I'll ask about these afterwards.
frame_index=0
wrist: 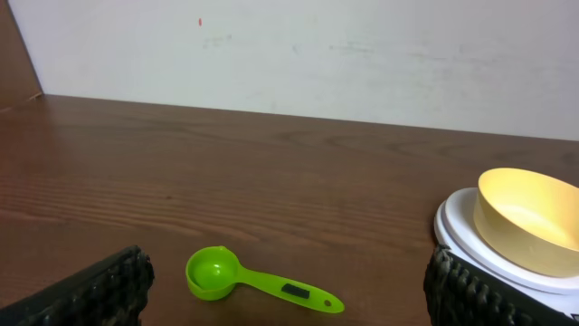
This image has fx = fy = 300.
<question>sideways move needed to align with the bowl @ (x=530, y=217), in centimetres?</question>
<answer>right by 26.0 centimetres</answer>
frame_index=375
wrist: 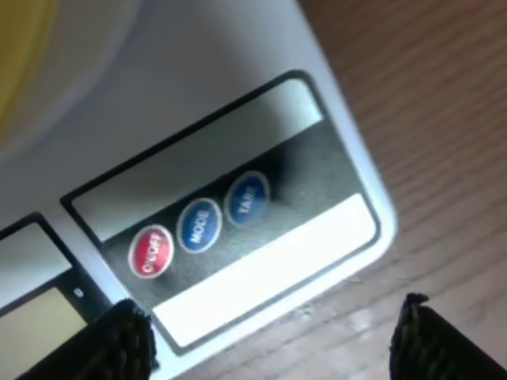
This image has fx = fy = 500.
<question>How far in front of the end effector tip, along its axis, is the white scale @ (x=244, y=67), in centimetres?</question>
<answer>4.7 centimetres</answer>
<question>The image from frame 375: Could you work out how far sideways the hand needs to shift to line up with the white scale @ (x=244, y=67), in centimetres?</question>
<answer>left by 0.7 centimetres</answer>
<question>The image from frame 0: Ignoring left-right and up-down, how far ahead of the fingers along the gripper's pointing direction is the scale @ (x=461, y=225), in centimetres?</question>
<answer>17.6 centimetres</answer>
